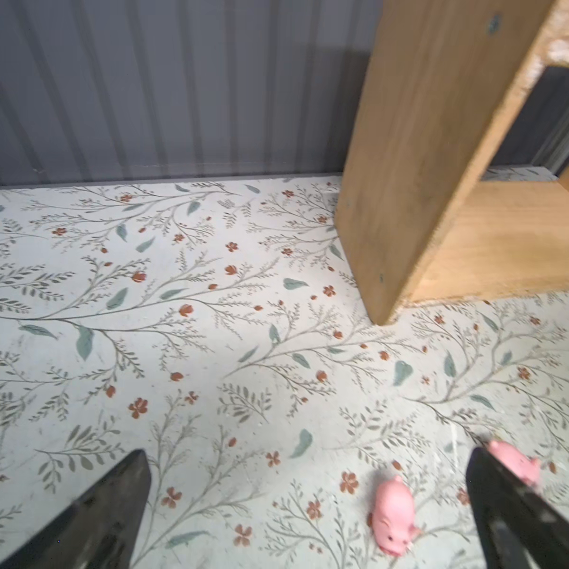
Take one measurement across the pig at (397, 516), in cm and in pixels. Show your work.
Real span ≈ 3.4 cm
Edges: (370, 516), (415, 516)
Span in the image = 415 - 370 = 45 px
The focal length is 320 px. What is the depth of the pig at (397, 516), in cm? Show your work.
Depth = focal length × real span / span in the image = 320 × 3.4 / 45 = 24.2 cm
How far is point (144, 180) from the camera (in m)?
0.525
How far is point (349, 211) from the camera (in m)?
0.426
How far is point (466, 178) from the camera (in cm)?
22.3
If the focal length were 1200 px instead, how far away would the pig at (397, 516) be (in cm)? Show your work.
Depth = focal length × real span / span in the image = 1200 × 3.4 / 45 = 90.7 cm
